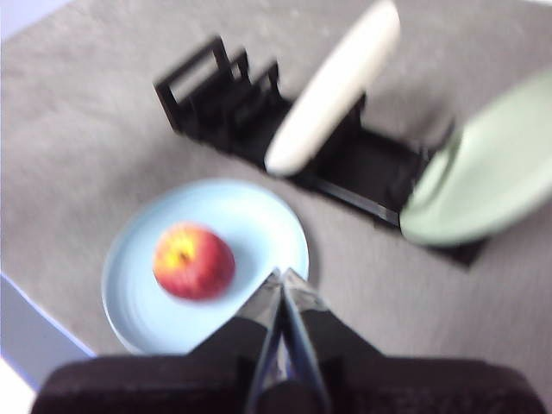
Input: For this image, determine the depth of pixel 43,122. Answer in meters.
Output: 0.562
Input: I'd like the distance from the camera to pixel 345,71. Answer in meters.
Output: 0.302
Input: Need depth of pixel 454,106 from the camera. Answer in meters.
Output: 0.508
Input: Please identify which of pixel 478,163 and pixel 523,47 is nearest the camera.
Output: pixel 478,163
